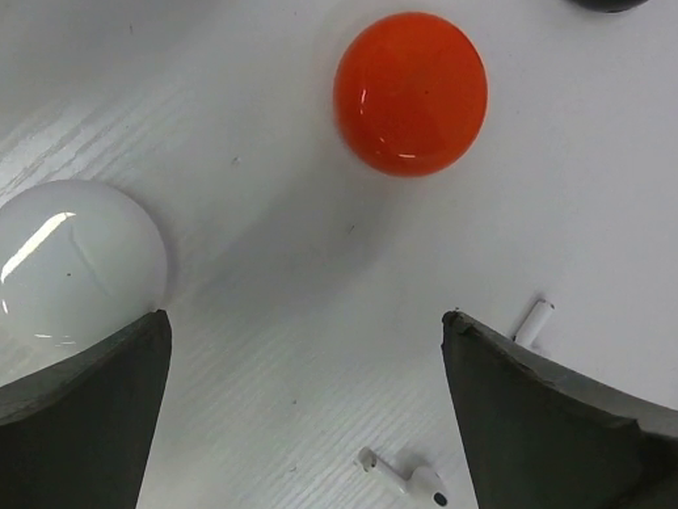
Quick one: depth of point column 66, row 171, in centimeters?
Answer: 14.5 centimeters
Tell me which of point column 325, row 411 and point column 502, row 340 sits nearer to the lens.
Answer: point column 502, row 340
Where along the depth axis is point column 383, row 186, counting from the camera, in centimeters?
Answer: 17.4 centimeters
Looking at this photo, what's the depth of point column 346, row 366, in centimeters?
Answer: 17.9 centimeters
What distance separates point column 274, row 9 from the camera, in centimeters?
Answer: 15.7 centimeters
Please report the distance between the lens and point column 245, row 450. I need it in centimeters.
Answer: 17.2 centimeters
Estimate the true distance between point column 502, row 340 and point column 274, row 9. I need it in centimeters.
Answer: 11.7 centimeters
